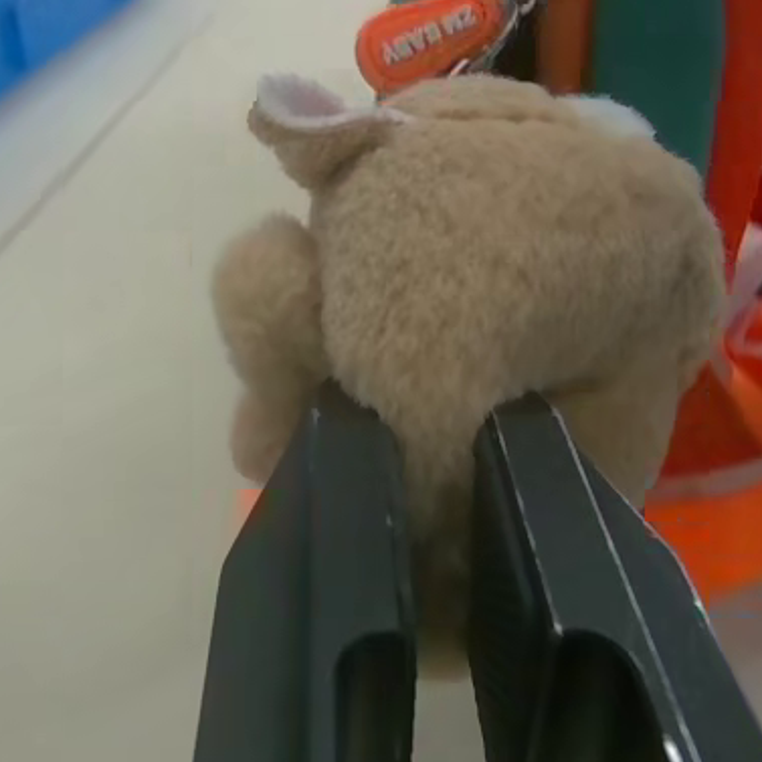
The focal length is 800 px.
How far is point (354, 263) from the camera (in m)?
0.084
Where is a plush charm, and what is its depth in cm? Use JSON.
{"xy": [504, 241], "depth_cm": 8.3}
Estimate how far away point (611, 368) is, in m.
0.093
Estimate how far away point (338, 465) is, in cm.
6.8
